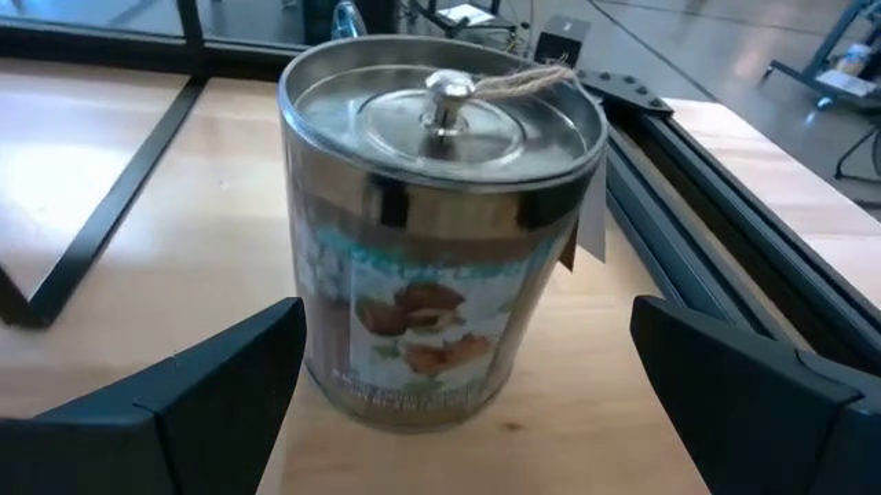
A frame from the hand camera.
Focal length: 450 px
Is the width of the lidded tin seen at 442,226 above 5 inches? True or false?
false
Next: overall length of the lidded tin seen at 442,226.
4.4 inches
